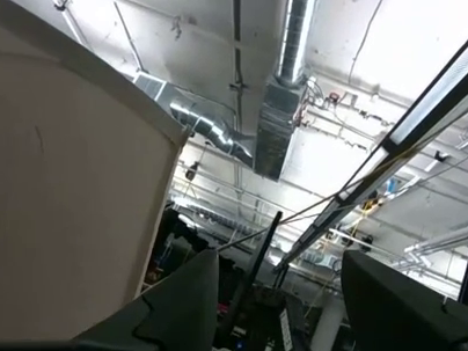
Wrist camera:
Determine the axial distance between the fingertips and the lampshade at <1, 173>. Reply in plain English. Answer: Along the gripper's pointing direction, the lampshade at <1, 173> lies ahead of the fingertips by 8.4cm.
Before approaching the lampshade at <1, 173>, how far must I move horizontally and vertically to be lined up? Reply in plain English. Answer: In the wrist camera view, aligning the jaws with the lampshade at <1, 173> takes a move of 13.5cm to the left and 0.4cm up.
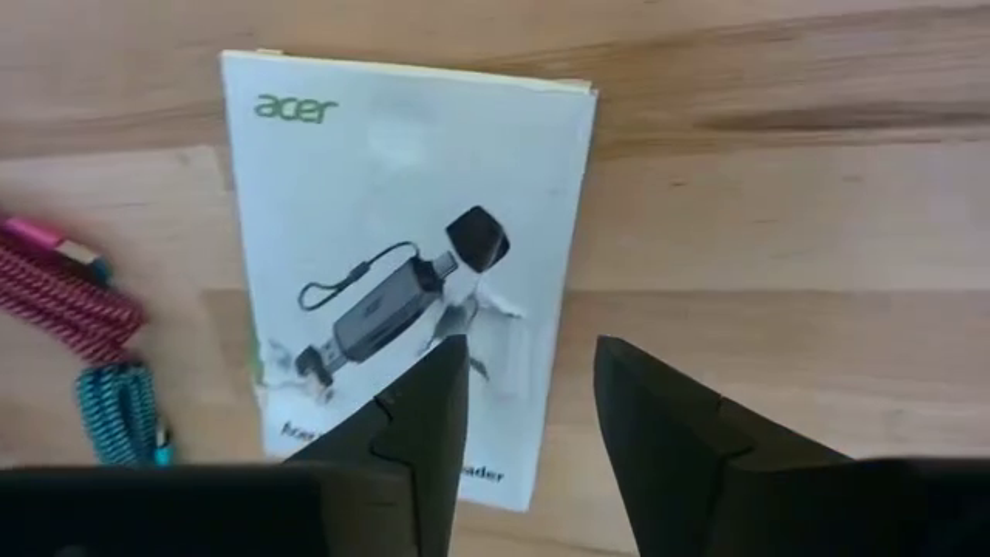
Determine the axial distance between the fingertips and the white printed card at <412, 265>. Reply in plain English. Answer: Along the gripper's pointing direction, the white printed card at <412, 265> lies ahead of the fingertips by 3.2cm.
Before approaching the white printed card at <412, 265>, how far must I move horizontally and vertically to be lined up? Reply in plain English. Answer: In the wrist camera view, aligning the jaws with the white printed card at <412, 265> takes a move of 3.2cm to the left and 1.1cm up.
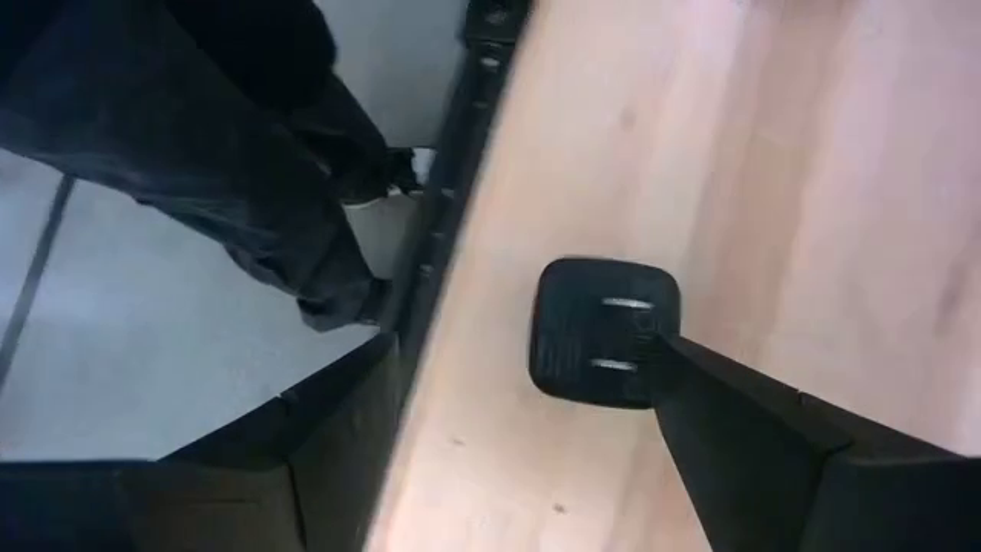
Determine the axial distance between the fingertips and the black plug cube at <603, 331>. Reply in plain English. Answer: Along the gripper's pointing direction, the black plug cube at <603, 331> lies ahead of the fingertips by 0.5cm.
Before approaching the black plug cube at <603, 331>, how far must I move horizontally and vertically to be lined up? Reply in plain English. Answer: In the wrist camera view, aligning the jaws with the black plug cube at <603, 331> takes a move of 1.5cm to the right and 0.4cm up.
